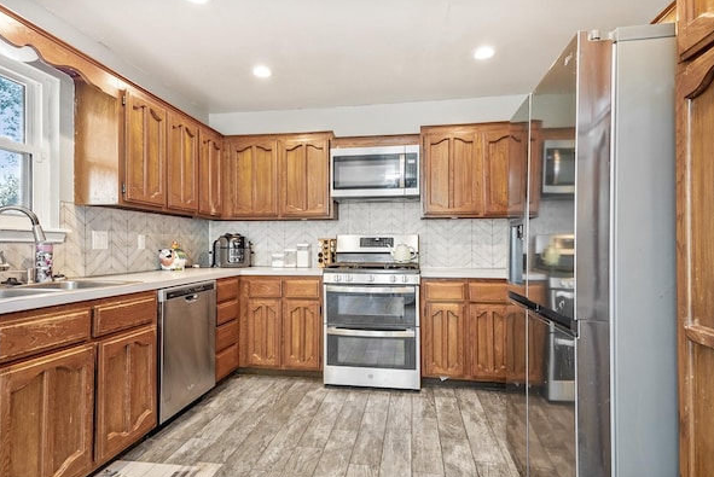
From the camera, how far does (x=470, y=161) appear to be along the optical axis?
3236mm

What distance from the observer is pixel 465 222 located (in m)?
3.55

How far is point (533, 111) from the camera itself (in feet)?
5.27

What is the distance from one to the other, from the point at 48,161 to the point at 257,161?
1598 mm

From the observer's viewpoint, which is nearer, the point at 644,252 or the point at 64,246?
the point at 644,252

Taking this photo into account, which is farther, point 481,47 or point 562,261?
point 481,47

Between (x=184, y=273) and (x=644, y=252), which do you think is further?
(x=184, y=273)

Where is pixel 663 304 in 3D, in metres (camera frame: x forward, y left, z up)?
(1.17, -0.93, -0.20)

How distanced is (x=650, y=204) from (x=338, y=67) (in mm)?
2276

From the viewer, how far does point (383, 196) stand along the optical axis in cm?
328

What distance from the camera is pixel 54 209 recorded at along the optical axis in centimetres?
223

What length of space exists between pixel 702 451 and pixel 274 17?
2587mm

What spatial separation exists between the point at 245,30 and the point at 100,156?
1195mm

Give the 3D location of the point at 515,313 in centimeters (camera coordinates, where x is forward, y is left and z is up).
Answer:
(180, -74, -35)

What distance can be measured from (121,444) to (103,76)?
206 cm

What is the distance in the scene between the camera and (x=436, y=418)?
243 cm

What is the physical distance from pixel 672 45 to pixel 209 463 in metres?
2.51

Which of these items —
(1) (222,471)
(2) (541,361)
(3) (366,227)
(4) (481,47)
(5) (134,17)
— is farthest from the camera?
(3) (366,227)

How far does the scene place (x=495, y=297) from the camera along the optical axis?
9.53ft

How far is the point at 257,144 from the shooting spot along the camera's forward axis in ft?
11.5

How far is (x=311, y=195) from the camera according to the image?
3.42 metres

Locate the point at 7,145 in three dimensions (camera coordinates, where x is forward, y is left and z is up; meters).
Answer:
(2.04, 1.93, 0.51)

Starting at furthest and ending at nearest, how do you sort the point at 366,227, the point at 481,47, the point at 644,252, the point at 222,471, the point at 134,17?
the point at 366,227, the point at 481,47, the point at 134,17, the point at 222,471, the point at 644,252
